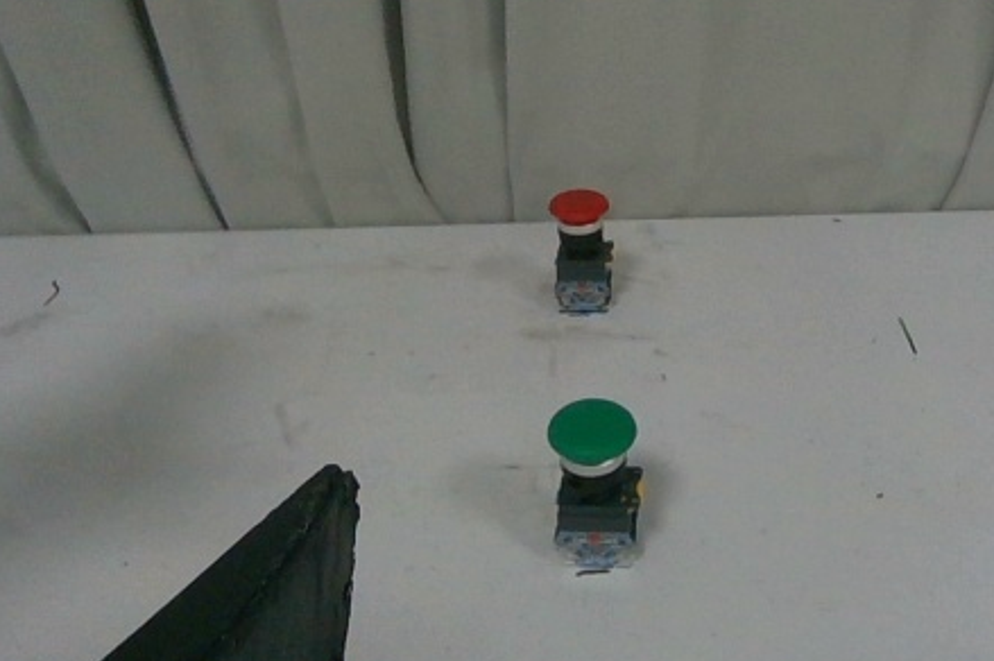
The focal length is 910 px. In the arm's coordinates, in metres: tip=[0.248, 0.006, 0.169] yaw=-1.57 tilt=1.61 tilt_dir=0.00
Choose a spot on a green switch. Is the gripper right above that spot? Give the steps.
Green switch: pixel (594, 485)
Going straight down, the gripper lands: below the picture
Gap right in the picture ≈ -0.022 m
Gap up in the picture ≈ 0.218 m
Picture right, in the arm's axes = (cos(yaw), sin(yaw)) = (cos(-1.57), sin(-1.57)) = (0.001, -1.000)
Picture up, in the arm's axes = (-sin(yaw), cos(yaw)) = (1.000, 0.001)
Move = gap right · picture right + gap up · picture up = -0.022 · (0.001, -1.000) + 0.218 · (1.000, 0.001) = (0.218, 0.022) m
Goal = tip + move = (0.248, 0.006) + (0.218, 0.022) = (0.466, 0.028) m
Length of the move = √(0.218² + 0.022²) = 0.219 m
Lined up (within 0.02 m)? 0.219 ≥ 0.02, so no
